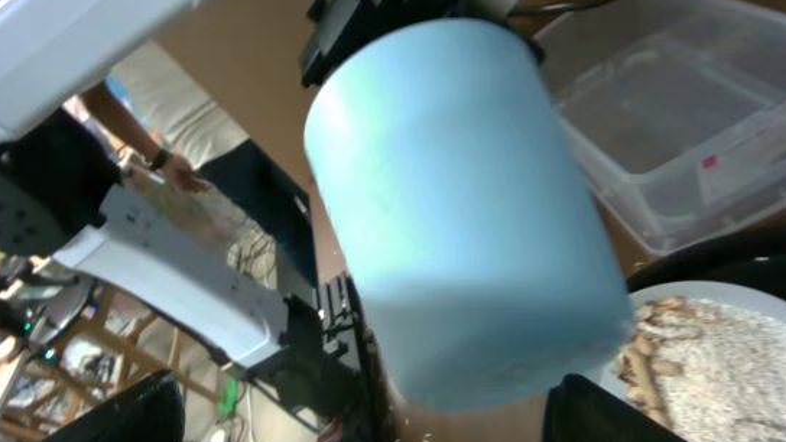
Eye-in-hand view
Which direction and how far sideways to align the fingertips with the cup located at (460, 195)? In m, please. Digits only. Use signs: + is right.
0.023
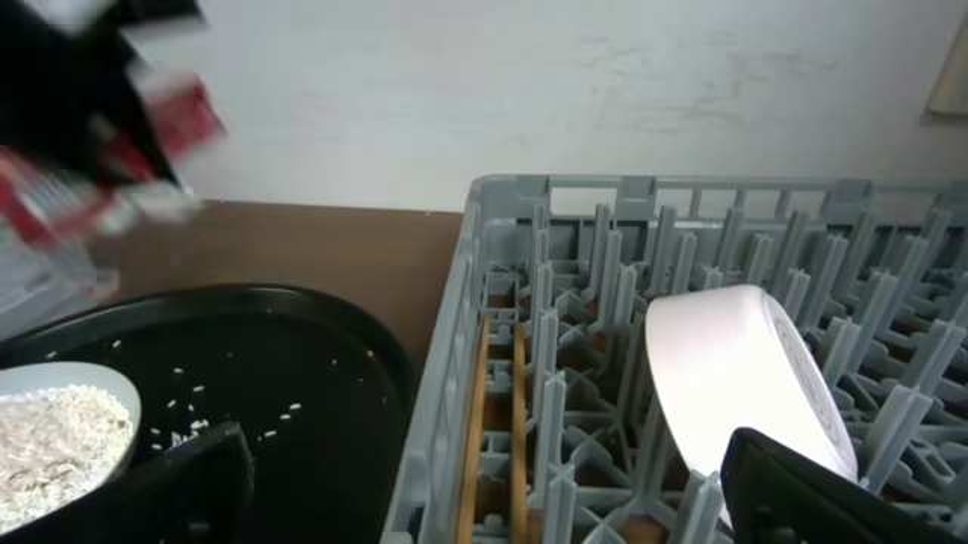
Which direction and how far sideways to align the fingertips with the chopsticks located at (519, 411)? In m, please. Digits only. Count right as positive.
0.025
